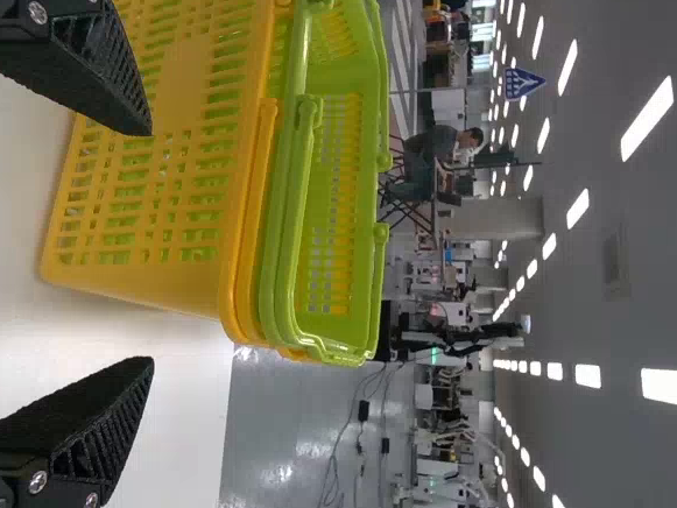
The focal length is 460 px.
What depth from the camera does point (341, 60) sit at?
528 millimetres

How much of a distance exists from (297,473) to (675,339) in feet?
10.691

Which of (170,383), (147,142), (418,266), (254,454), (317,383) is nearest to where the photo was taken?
(147,142)

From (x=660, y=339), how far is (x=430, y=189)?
2.484m

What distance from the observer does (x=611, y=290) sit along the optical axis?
517.1 centimetres

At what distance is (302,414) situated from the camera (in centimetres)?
301.3

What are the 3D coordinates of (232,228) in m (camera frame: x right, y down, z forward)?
(-0.059, -0.014, 0.255)

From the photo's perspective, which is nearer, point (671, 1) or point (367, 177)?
point (367, 177)

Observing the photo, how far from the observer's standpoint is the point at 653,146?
4177 mm

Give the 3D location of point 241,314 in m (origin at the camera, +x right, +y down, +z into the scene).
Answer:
(-0.051, 0.032, 0.244)

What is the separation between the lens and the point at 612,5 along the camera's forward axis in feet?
16.499

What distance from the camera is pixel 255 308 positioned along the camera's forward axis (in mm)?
246

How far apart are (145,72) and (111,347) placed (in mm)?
238

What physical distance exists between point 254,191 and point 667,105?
475.1 cm

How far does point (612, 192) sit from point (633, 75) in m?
1.254

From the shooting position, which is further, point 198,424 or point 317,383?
point 317,383

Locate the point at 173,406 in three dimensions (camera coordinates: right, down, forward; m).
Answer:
(-0.180, 0.166, 0.500)

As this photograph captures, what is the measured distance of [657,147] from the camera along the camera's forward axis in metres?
4.076

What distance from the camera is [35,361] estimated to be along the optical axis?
1.096 feet

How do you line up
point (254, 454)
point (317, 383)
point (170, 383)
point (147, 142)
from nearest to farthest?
point (147, 142), point (170, 383), point (254, 454), point (317, 383)

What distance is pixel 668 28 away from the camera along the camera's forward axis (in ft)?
12.730

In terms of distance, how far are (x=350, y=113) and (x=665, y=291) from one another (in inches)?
176.03

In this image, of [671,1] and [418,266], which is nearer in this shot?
[671,1]
